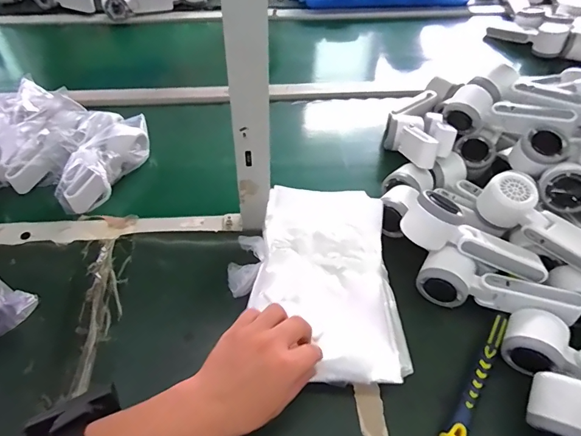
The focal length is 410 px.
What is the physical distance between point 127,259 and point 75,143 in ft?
0.76

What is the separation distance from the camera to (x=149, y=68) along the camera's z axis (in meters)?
1.23

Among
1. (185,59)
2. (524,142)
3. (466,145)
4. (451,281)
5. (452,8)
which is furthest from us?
(185,59)

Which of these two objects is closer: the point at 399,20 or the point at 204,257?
the point at 204,257

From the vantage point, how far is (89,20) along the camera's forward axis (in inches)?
39.63

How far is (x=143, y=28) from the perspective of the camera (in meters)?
1.07

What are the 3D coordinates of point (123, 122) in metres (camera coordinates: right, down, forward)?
(-0.278, -0.158, 0.672)

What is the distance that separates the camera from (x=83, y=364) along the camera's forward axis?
0.46m

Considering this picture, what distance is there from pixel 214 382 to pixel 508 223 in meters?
0.42

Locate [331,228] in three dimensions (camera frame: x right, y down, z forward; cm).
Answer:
(5.0, 1.3, 51.2)

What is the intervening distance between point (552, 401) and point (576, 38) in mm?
816

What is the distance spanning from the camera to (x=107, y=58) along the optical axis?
3.821 ft

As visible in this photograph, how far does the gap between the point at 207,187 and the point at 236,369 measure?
1.495 ft

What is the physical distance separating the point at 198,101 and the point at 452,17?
0.73 m

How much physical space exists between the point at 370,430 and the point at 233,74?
383 mm

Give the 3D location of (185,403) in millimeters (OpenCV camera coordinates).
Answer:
(-84, 147, 324)

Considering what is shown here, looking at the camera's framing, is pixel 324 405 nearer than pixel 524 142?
Yes

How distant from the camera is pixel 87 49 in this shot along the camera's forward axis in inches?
43.64

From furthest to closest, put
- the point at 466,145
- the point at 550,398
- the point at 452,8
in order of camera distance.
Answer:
the point at 452,8 → the point at 466,145 → the point at 550,398

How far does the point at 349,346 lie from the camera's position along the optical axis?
0.43 meters

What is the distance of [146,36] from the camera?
1101mm

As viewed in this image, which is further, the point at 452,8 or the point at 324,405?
the point at 452,8

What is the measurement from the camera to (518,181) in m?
0.53
